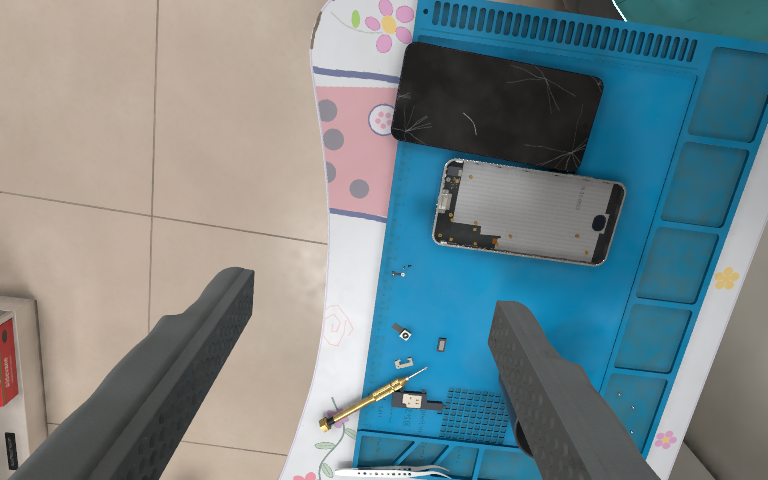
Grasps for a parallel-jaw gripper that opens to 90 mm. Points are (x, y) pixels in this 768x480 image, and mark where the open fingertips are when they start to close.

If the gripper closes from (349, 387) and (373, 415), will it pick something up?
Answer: Yes

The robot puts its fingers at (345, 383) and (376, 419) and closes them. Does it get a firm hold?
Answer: Yes

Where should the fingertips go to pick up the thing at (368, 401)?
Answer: [[361, 385], [377, 407]]

